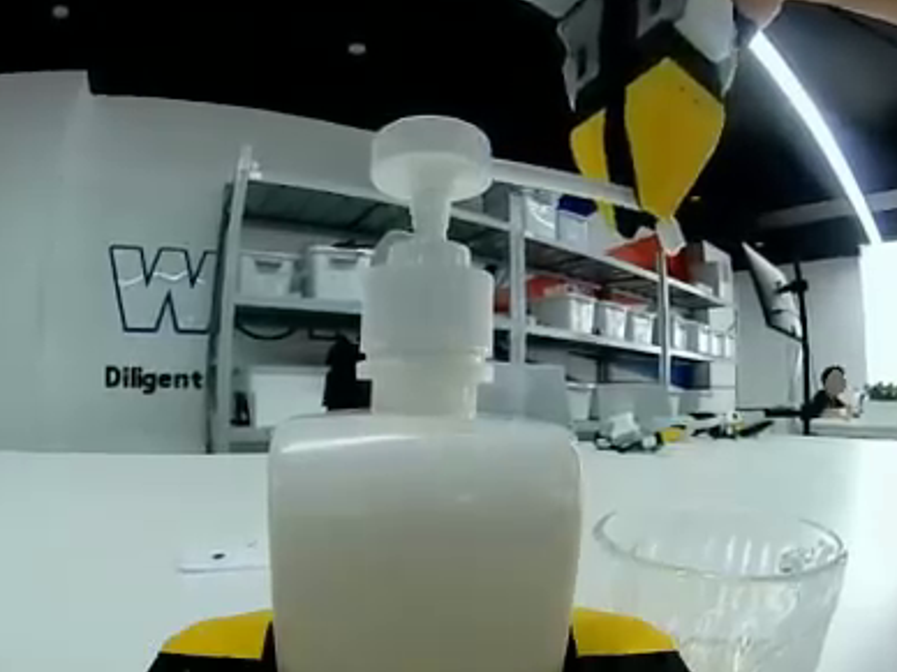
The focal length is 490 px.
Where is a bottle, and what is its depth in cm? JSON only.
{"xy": [426, 520], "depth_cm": 7.8}
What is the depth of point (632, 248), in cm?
381.0
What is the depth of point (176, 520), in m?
0.418
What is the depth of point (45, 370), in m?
1.918
